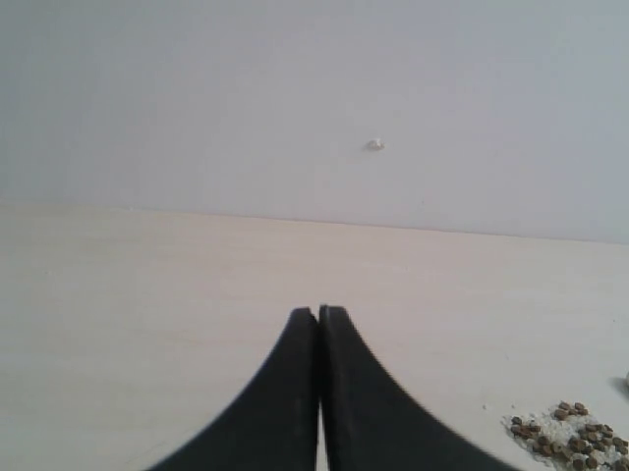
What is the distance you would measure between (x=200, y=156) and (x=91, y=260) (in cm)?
19.6

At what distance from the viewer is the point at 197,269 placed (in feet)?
1.788

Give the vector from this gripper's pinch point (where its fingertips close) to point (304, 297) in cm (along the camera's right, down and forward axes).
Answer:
(-1.1, 5.7, 39.0)

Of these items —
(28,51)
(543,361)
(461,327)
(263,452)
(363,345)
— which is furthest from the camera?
(28,51)

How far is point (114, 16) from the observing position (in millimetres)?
578

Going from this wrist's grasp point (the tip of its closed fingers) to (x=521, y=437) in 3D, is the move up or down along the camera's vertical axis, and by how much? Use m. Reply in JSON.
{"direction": "down", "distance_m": 0.134}

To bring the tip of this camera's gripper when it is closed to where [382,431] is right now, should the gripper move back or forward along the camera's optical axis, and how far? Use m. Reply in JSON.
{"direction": "back", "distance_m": 0.053}

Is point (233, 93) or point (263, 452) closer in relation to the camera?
point (263, 452)

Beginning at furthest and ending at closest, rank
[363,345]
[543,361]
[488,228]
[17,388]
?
[488,228] > [543,361] > [17,388] > [363,345]

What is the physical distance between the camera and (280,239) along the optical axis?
24.90 inches

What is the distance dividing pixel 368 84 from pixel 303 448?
596 millimetres

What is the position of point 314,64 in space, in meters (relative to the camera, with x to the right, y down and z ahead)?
(0.002, -0.188, 0.609)

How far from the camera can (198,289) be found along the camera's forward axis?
50.5 cm

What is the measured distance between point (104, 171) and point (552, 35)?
603 millimetres

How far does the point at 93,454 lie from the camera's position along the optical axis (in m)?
0.315

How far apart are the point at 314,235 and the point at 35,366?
1.171 feet

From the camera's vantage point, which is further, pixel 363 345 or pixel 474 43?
pixel 474 43

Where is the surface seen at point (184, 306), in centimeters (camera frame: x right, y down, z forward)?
(-12.6, 9.1, 47.5)

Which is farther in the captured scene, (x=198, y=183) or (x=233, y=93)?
(x=198, y=183)

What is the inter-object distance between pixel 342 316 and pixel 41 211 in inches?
25.72

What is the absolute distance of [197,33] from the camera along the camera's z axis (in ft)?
1.933

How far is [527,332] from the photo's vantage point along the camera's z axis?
1.609 ft

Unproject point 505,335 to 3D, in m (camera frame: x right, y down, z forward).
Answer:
(0.191, 0.120, 0.481)

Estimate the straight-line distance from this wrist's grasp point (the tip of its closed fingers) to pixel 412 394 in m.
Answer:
0.306

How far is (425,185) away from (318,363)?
0.613 metres

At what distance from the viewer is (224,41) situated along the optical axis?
1.948 feet

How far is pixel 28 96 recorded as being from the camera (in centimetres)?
61.4
